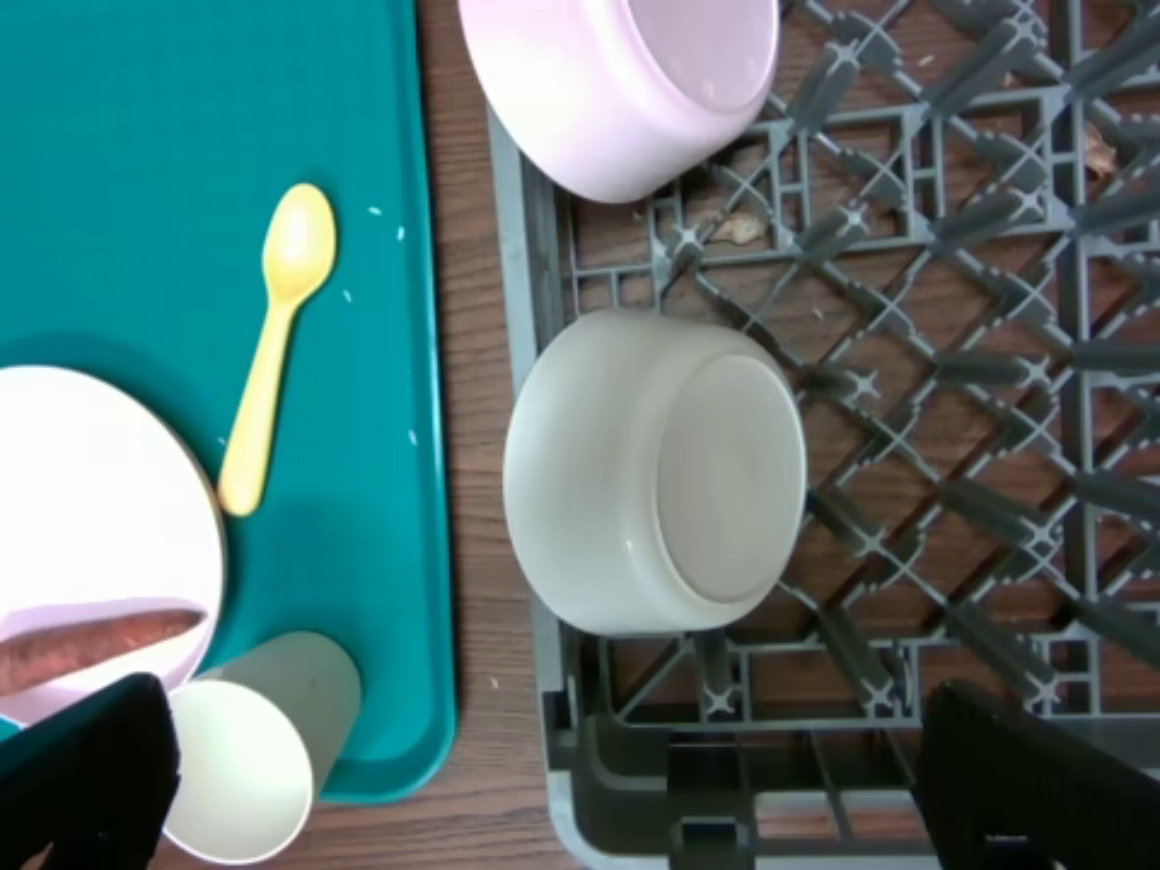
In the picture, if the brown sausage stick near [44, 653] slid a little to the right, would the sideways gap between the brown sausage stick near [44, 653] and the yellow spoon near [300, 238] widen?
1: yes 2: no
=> 2: no
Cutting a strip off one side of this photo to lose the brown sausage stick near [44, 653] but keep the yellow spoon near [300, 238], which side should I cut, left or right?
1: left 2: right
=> 1: left
